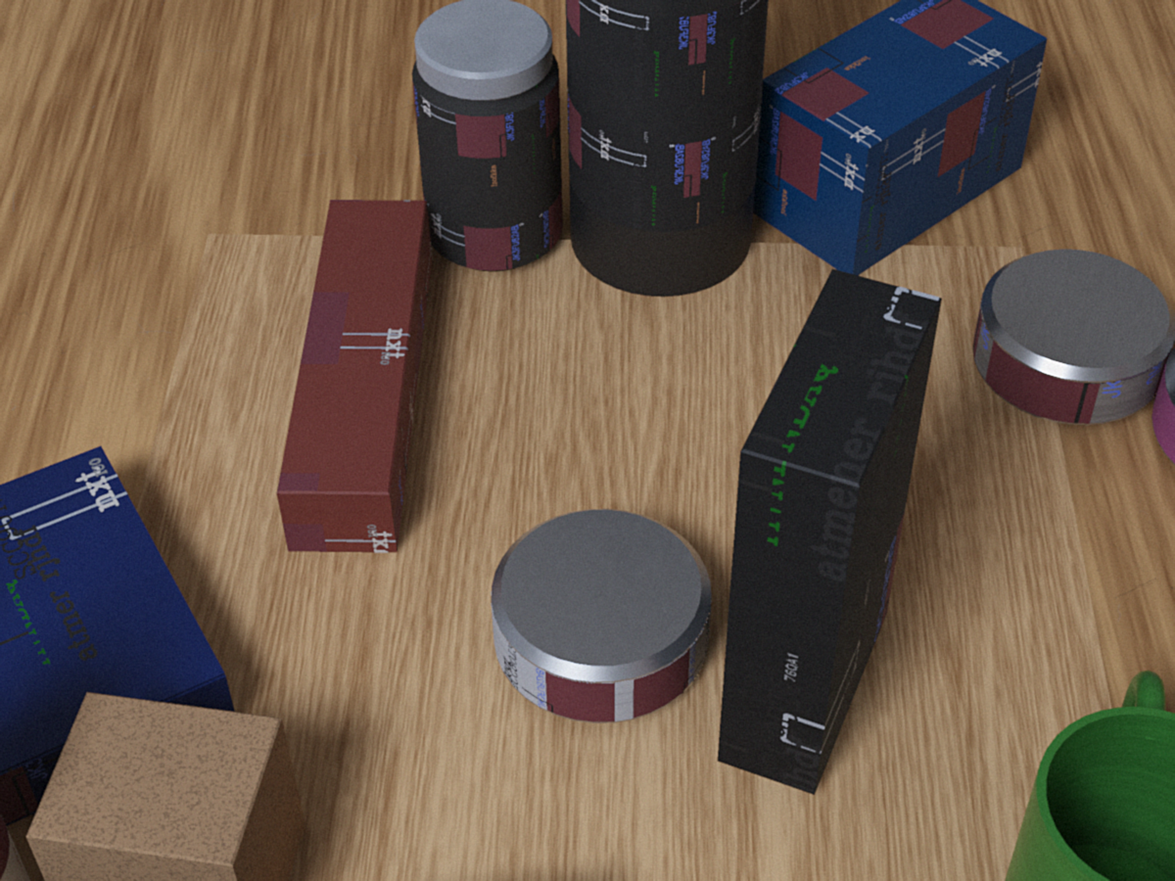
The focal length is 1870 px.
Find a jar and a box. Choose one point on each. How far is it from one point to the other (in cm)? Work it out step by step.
Jar: pixel (489, 133), depth: about 82.8 cm
Box: pixel (894, 127), depth: about 84.0 cm
Difference across the image: about 18.1 cm
Depth difference = 84.0 - 82.8 = 1.2 cm
Total distance = sqrt(difference across the image^2 + depth difference^2) = sqrt(18.1^2 + 1.2^2) = 18.1 cm
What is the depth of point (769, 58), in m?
1.015
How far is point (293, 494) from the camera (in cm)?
75.0
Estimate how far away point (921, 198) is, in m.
0.890
